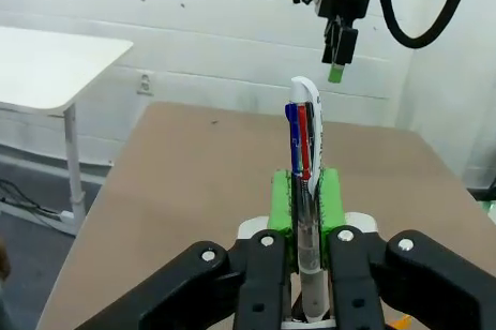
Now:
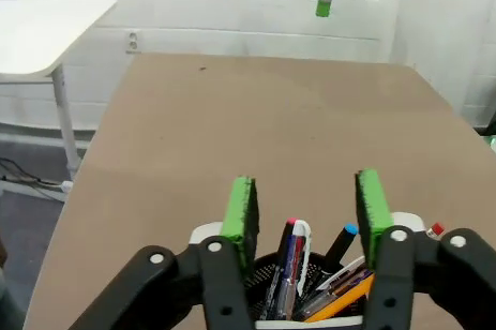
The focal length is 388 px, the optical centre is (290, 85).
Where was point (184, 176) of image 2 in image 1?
[194, 227]
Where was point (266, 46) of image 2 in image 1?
[275, 99]
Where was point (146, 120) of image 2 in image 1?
[159, 169]
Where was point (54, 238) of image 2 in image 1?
[65, 274]
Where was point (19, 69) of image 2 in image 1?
[36, 102]
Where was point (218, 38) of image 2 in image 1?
[228, 87]
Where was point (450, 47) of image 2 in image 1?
[456, 110]
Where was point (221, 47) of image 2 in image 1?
[230, 97]
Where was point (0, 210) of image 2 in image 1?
out of view
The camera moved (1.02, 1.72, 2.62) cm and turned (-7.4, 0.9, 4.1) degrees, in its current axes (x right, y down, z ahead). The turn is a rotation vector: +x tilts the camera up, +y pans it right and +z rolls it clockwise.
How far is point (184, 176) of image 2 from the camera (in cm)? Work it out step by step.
Match in image 1: (194, 227)
Lens distortion: too large to triangulate
Depth by eye ≈ 43.3 cm
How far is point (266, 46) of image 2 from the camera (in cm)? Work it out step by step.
Match in image 1: (275, 99)
Lens distortion: small
Without the rotation = (275, 99) rotated by (7.4, -0.9, -4.1) degrees = (268, 50)
Parallax in y = 50 - 46 = 4 px, too small to triangulate
Depth by eye ≈ 177.0 cm
